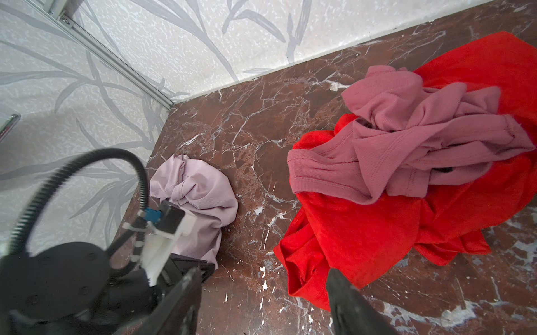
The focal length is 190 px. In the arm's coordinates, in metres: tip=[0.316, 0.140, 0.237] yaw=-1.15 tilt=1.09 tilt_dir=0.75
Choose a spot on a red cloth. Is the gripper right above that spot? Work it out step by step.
Red cloth: pixel (353, 237)
Spot straight below the gripper: (343, 281)
Offset right in the picture ≈ 0.031 m
Offset up in the picture ≈ 0.041 m
Picture right, in the arm's axes = (cos(yaw), sin(yaw)) = (cos(-1.15), sin(-1.15)) = (0.408, -0.913)
Picture up, in the arm's axes = (-sin(yaw), cos(yaw)) = (0.913, 0.408)
Move = offset right · picture right + offset up · picture up = 0.031 · (0.408, -0.913) + 0.041 · (0.913, 0.408) = (0.050, -0.012) m
New position = tip + move = (0.316, 0.140) + (0.050, -0.012) = (0.366, 0.128) m
Distance to move = √(0.050² + (-0.012)²) = 0.051 m
Lined up (within 0.02 m)? 0.051 ≥ 0.02, so no
